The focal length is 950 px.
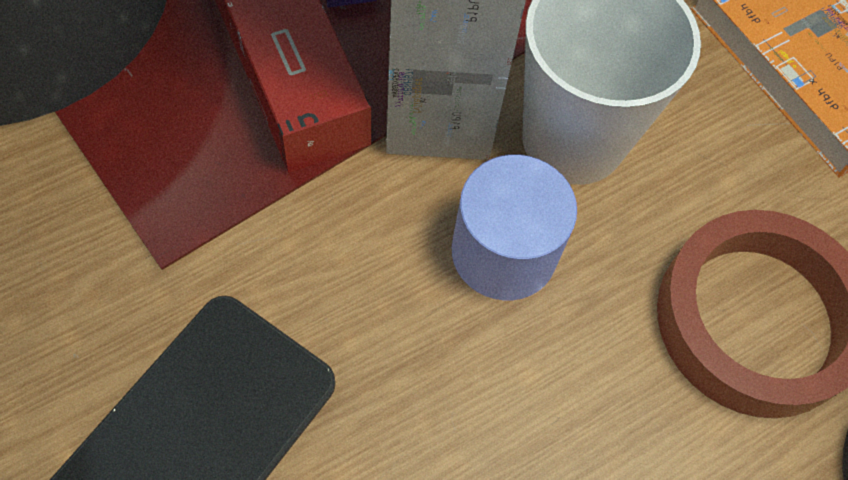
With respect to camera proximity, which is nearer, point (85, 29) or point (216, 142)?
point (85, 29)

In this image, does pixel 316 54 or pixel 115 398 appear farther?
pixel 316 54

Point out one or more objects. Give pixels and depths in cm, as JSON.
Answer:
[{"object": "cup", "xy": [605, 67], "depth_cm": 50.3}]

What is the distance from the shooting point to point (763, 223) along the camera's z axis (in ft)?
1.56

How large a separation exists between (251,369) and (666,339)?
0.20 m

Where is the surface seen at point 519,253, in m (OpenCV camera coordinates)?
(0.043, 0.006, 0.431)

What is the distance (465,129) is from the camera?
0.48 m

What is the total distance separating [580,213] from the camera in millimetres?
500

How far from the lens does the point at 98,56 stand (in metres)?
0.49

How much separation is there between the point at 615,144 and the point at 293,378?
19.0cm

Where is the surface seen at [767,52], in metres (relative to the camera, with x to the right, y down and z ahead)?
(0.190, -0.104, 0.526)

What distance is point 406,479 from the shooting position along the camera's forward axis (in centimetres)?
43.6

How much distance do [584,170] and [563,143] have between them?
2.9 centimetres

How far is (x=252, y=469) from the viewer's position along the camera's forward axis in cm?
42.6

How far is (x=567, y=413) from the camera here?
453 millimetres

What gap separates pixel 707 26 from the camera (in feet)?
1.83

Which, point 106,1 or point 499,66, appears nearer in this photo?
point 499,66

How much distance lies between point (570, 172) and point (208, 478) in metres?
0.23
